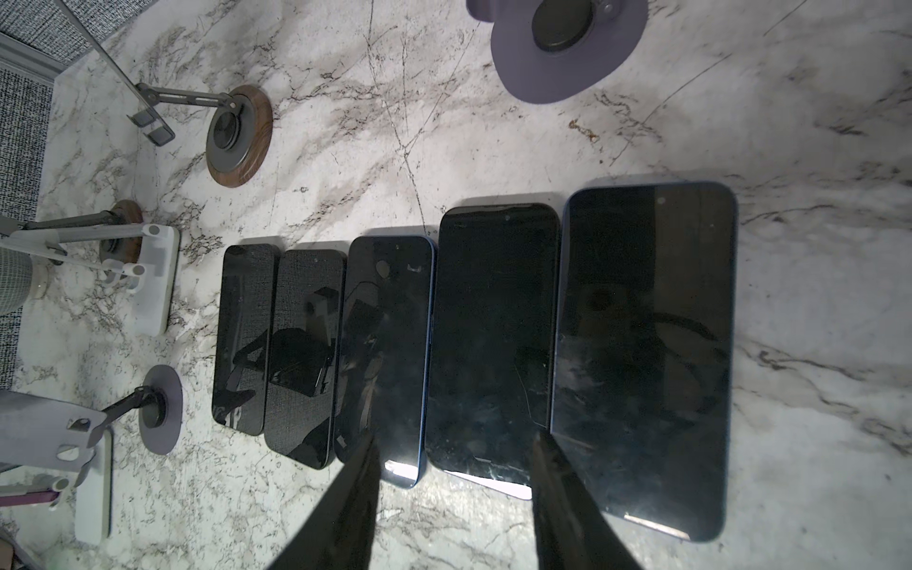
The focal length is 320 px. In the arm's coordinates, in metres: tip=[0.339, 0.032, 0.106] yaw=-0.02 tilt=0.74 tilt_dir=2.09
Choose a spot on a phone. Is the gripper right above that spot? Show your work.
Phone: at (391, 262)
Spot straight below the gripper: (506, 396)
Gap right in the image ≈ -0.075 m
Gap up in the image ≈ 0.075 m
Image right, in the arm's axes = (cos(yaw), sin(yaw)) = (cos(-0.02), sin(-0.02)) = (1.000, -0.020)
Image up, in the arm's axes = (-sin(yaw), cos(yaw)) = (0.020, 1.000)
Move = gap right × image right + gap up × image up = -0.075 × (1.000, -0.020) + 0.075 × (0.020, 1.000) = (-0.073, 0.076) m
Target = tip + move = (0.339, 0.032) + (-0.073, 0.076) = (0.266, 0.108) m
Length of the move = √((-0.073)² + 0.076²) = 0.105 m
Lined up (within 0.02 m)? 0.105 ≥ 0.02, so no
